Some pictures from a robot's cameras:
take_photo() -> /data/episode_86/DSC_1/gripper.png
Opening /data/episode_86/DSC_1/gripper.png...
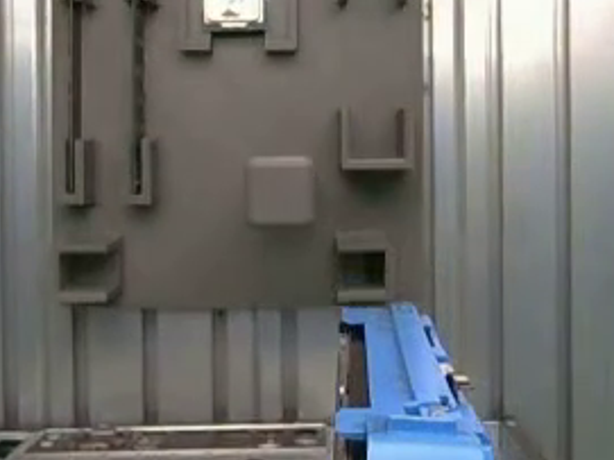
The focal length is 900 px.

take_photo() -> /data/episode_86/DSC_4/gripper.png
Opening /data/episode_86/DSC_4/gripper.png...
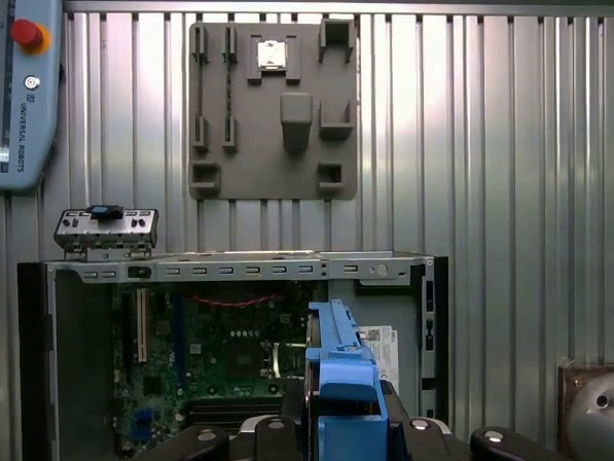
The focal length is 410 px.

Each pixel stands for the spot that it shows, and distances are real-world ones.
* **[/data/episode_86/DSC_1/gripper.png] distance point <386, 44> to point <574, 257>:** 16.3 centimetres
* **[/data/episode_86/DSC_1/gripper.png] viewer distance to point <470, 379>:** 51.8 centimetres
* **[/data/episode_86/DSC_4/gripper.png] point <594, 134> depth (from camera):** 52.2 centimetres
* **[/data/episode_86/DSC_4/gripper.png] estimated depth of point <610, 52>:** 52.5 centimetres
